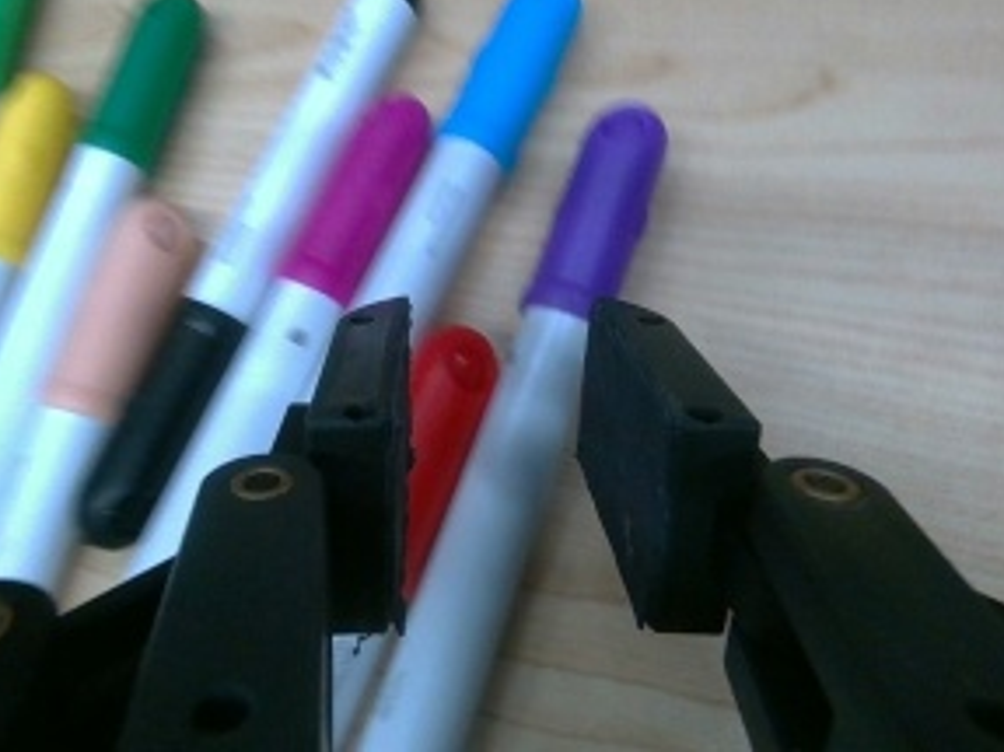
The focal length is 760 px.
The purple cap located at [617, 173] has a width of 15 millimetres.
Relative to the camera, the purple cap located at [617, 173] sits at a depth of 142 millimetres.
